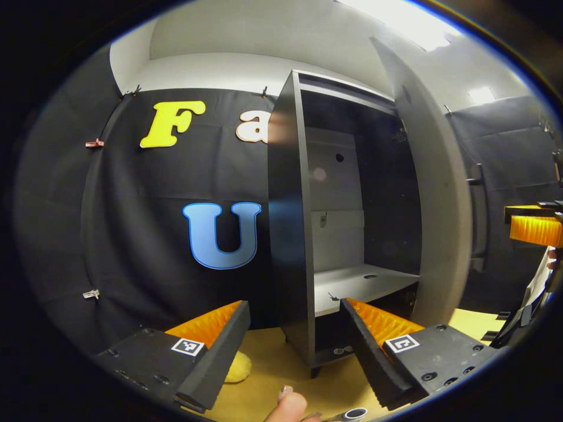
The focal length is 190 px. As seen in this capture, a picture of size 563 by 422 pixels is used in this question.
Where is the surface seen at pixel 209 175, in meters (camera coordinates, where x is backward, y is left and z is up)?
(-0.729, 0.302, 0.167)

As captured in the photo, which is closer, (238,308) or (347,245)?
(238,308)

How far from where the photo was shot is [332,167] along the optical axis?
684 mm

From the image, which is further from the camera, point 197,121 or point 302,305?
point 197,121

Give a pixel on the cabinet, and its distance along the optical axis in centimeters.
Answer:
(292, 234), 37.5 centimeters

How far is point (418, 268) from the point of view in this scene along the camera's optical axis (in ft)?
1.38

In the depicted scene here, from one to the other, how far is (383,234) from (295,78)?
615 mm

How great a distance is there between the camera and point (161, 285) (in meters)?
0.60

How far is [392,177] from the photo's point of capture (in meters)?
0.54

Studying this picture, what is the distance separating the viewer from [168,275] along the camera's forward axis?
61.4cm

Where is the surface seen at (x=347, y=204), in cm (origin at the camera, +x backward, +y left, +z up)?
(-68.3, -25.1, 2.7)

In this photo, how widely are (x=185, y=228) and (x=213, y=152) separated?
0.39 metres

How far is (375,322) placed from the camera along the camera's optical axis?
0.307 feet

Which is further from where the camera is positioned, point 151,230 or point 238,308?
point 151,230

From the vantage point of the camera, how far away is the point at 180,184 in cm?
67.9

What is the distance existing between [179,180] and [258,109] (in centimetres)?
58.8

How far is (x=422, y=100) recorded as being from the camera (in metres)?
0.33

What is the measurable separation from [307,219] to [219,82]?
1104 millimetres

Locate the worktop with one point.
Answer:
(268, 363)
